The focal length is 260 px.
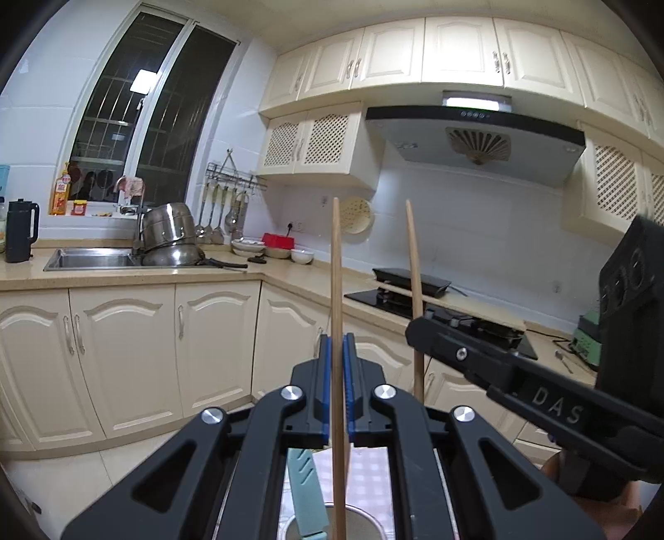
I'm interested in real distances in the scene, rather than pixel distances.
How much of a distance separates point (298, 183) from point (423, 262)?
3.189 feet

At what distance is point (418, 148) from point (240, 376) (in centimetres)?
148.0

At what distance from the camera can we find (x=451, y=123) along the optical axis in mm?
742

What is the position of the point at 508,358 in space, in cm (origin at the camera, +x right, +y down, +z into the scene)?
(6.9, 3.2, 8.0)

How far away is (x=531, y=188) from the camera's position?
939mm

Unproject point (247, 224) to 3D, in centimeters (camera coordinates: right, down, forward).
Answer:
(-59.6, -37.1, 166.3)

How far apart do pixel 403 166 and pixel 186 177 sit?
130.4 cm

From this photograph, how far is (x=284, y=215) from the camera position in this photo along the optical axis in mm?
1857

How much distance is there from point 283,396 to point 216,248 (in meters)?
1.552

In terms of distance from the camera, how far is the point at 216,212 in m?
1.438

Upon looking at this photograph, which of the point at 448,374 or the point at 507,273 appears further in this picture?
the point at 507,273

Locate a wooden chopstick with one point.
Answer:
(336, 257)

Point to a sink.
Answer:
[91,258]

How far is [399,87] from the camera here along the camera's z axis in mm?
902

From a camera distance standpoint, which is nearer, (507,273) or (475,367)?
(475,367)

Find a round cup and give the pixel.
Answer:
(369, 513)

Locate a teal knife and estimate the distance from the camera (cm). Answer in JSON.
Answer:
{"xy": [303, 478], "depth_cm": 14.6}

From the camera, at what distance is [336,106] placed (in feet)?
3.929

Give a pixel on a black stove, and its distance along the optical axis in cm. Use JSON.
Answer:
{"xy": [399, 301], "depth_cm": 99.7}

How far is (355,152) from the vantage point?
116.9 cm

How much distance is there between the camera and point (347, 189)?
1.516 m
